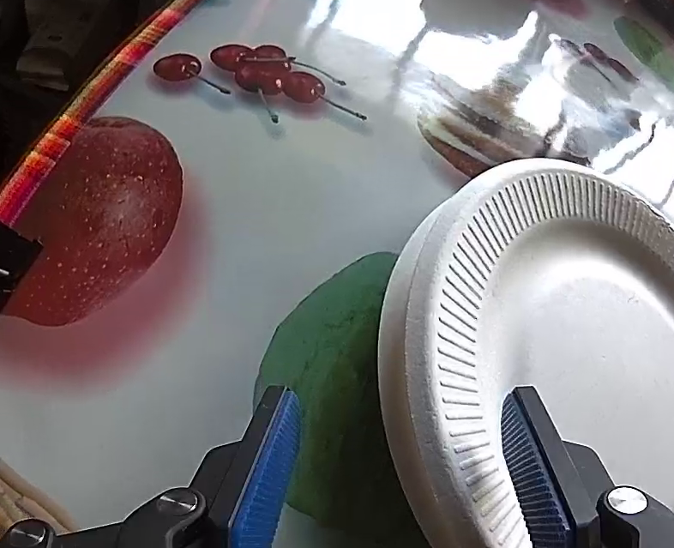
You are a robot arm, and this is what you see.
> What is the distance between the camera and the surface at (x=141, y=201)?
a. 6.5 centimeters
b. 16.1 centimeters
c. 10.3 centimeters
b
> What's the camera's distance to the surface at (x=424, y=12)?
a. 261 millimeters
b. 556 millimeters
a
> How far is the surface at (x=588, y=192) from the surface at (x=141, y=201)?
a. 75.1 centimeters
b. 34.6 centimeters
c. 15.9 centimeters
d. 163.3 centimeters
c
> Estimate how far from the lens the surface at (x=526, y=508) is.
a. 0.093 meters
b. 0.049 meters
a
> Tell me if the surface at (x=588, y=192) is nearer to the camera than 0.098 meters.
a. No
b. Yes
a
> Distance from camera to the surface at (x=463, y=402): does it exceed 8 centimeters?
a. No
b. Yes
b
